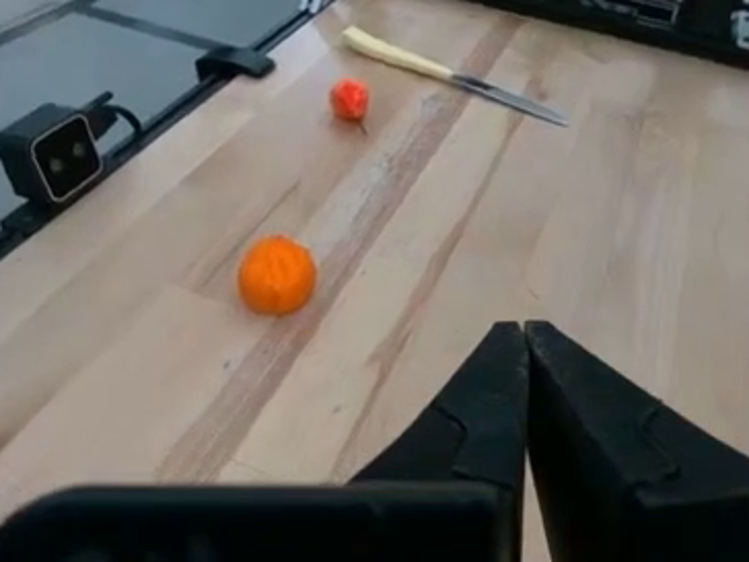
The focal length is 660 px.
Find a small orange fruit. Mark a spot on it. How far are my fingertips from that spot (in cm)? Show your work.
Where the fingertips would meet: pixel (517, 347), depth ≈ 10.9 cm
Small orange fruit: pixel (278, 272), depth ≈ 35.2 cm
Ahead = object depth - fingertip depth = 35.2 - 10.9 = 24.3 cm
Right of the fingertips ≈ -10.3 cm
Down from the fingertips ≈ 0.2 cm
Total distance = sqrt(ahead^2 + right^2 + down^2) = sqrt(24.3^2 + (-10.3)^2 + 0.2^2) = 26.4 cm
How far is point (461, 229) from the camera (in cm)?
43.1
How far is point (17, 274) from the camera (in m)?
0.364
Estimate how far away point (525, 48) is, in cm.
63.4
